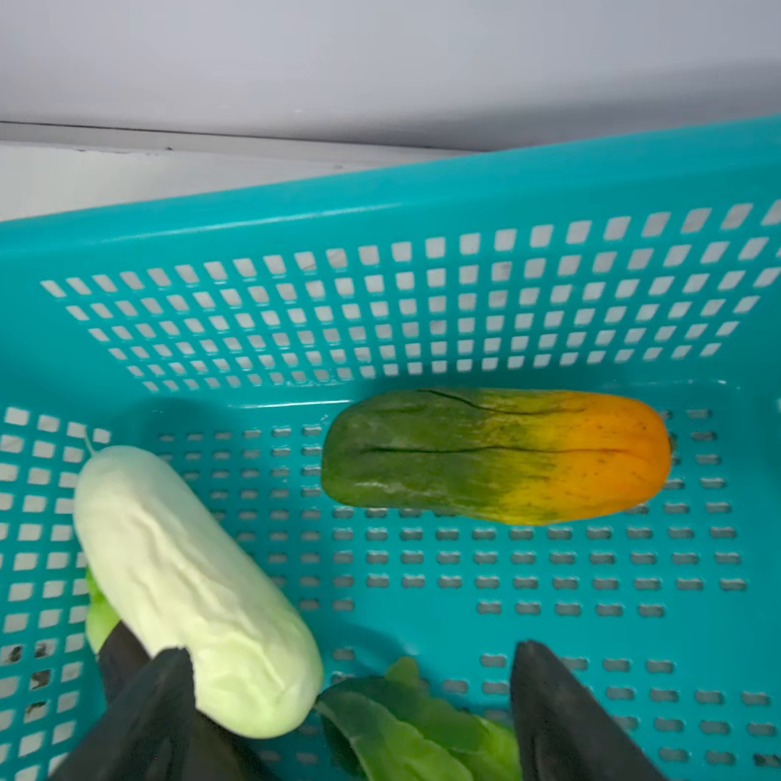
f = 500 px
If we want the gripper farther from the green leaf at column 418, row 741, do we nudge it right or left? left
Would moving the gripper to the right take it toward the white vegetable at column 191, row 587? No.
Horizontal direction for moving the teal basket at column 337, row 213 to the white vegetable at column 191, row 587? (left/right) left
